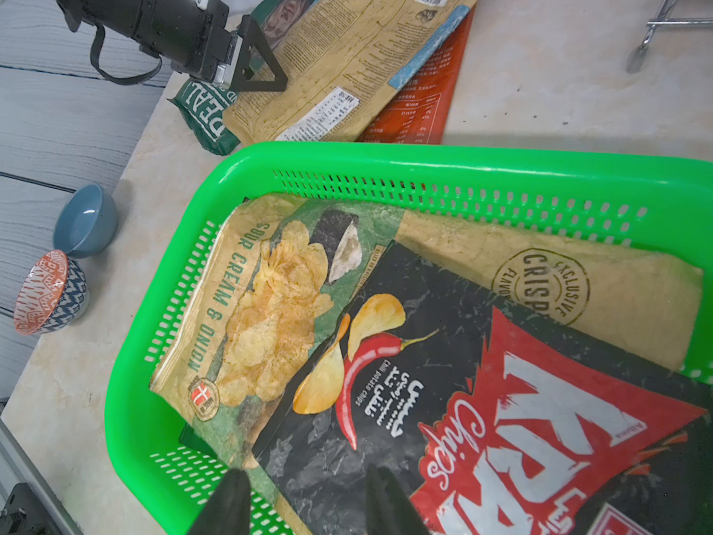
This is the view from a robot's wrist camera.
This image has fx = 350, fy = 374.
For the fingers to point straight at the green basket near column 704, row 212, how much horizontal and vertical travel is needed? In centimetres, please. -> Move 17.0 centimeters to the right and 4.4 centimeters up to align with the green basket.
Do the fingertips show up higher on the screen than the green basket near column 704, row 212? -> No.
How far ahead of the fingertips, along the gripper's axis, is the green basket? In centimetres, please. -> Close to 8.4 centimeters.
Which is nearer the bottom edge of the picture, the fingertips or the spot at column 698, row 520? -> The spot at column 698, row 520 is closer to the bottom edge than the fingertips.
